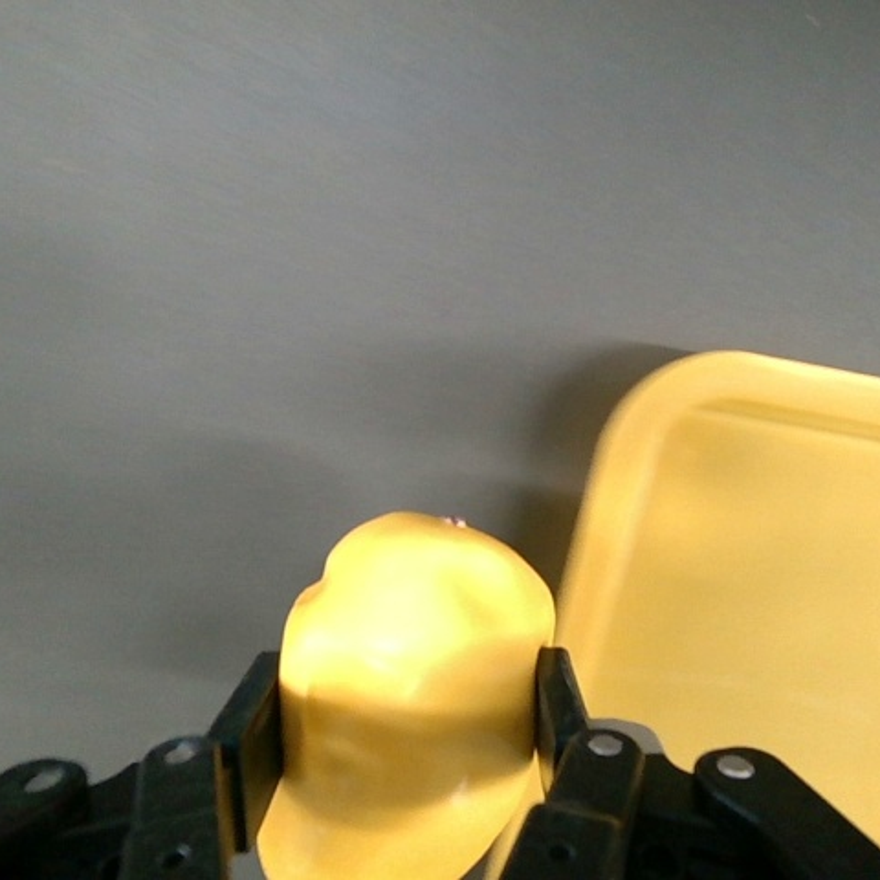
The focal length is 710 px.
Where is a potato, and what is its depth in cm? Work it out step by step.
Location: (409, 688)
Endpoints: (279, 688), (532, 720)
Size in pixels = √((532 - 279)² + (720 - 688)²) = 255 px
True size ≈ 5.2 cm
Depth = focal length × true size / size in pixels = 710 × 5.2 / 255 = 14.5 cm
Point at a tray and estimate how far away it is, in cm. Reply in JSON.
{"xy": [820, 605], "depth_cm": 25.8}
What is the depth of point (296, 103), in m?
0.21
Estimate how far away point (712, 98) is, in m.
0.21
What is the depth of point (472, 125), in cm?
21.6
